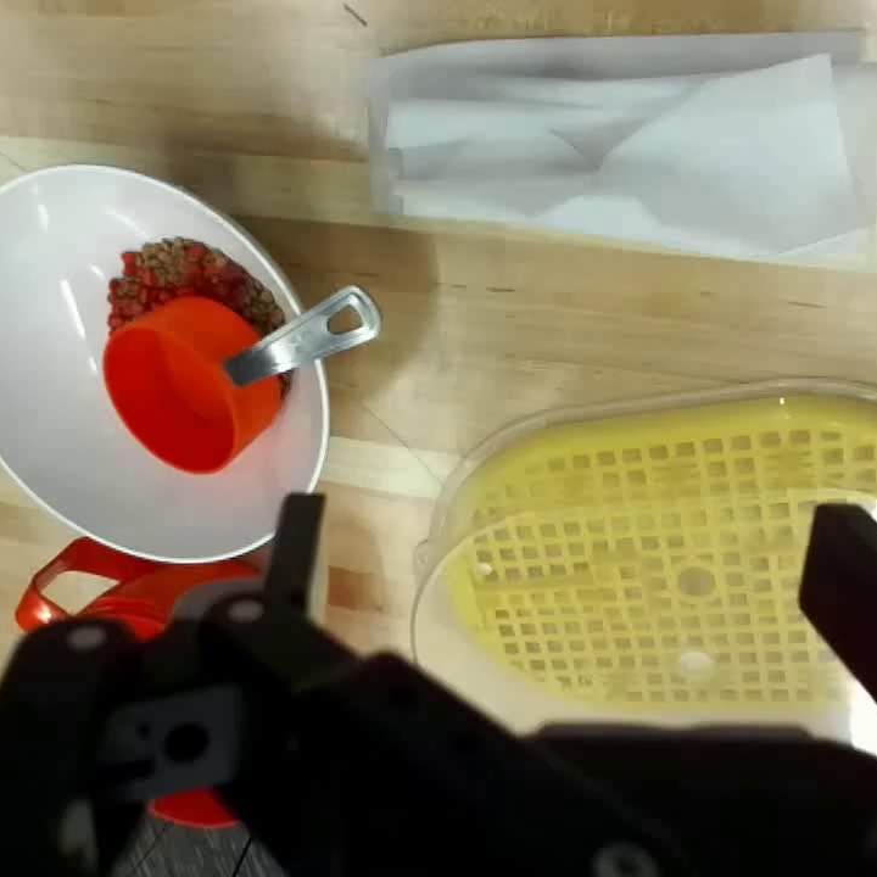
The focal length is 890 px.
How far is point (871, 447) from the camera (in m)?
0.35
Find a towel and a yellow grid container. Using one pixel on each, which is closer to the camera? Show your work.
Towel: at (629, 152), depth ≈ 31.8 cm
Yellow grid container: at (702, 573), depth ≈ 38.9 cm
Comparison: 31.8 < 38.9
Closer to the camera: towel
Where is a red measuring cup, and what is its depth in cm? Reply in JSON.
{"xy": [182, 391], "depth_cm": 41.6}
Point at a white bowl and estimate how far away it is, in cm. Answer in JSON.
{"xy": [31, 329], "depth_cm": 40.6}
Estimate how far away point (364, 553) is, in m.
0.47
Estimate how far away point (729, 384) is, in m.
0.37
